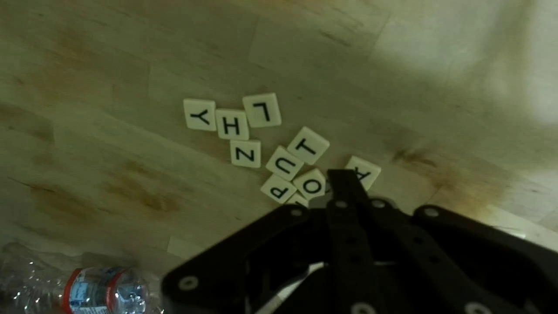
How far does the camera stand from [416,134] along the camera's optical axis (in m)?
0.173

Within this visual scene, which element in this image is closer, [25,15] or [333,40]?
[333,40]

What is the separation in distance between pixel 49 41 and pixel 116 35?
4.5cm

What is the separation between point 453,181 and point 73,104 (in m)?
0.239

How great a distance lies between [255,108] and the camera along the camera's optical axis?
0.586ft

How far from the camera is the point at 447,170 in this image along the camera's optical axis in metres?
0.181

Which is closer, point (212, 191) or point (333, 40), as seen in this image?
point (333, 40)

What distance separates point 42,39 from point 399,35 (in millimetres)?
196

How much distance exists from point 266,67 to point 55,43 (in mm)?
125

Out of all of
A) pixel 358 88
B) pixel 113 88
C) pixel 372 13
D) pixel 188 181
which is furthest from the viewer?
pixel 188 181

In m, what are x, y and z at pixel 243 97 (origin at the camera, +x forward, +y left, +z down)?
(0.180, 0.022, -0.034)

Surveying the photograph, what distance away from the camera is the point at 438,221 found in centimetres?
11.4

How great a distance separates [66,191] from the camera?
0.844 feet

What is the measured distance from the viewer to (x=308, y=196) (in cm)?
20.6

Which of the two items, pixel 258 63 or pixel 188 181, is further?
pixel 188 181

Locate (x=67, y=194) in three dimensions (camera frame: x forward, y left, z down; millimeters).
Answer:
(260, 173, 29)

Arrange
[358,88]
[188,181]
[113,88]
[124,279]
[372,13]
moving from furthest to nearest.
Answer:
[124,279], [188,181], [113,88], [358,88], [372,13]

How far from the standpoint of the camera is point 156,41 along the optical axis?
17.2 centimetres

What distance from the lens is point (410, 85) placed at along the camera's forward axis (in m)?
0.159

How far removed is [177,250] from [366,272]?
225 mm

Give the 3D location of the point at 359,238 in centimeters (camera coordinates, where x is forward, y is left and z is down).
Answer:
(9.8, -2.4, 2.4)

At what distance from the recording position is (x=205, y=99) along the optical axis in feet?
0.608

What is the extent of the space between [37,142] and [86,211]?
6.7 centimetres
